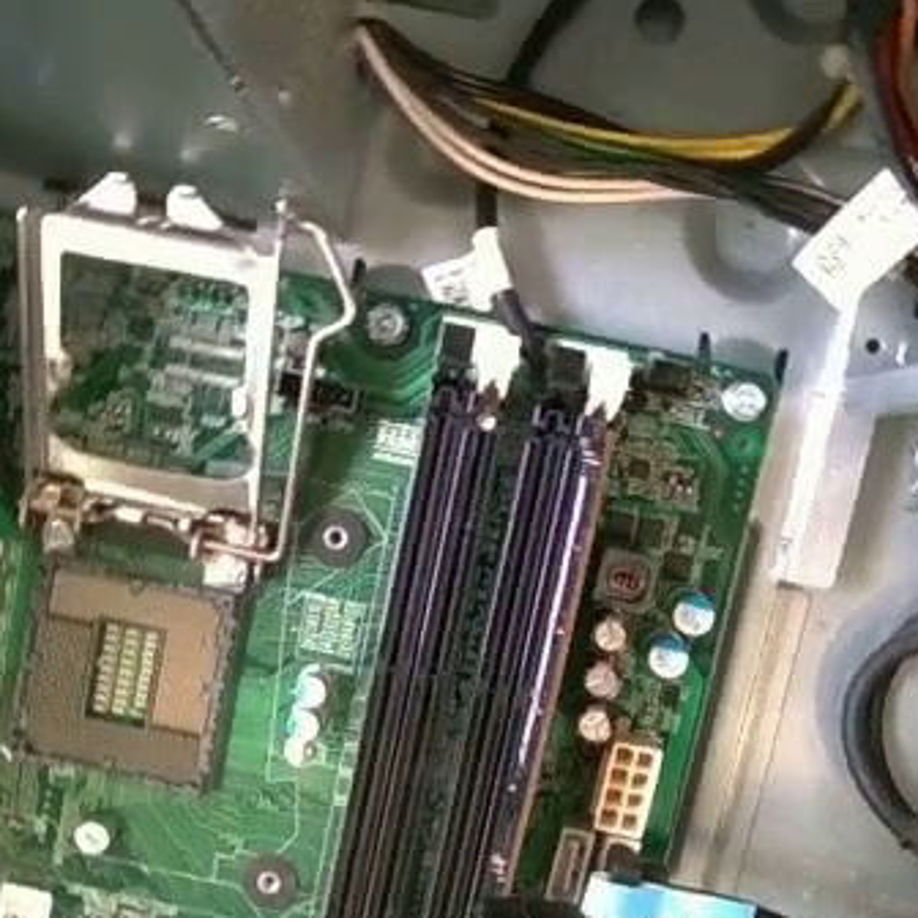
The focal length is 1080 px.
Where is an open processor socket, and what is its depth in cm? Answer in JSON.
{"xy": [140, 654], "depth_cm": 22.2}
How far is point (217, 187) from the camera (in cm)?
17.8
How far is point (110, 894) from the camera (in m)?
0.230
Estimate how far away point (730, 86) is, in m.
0.214
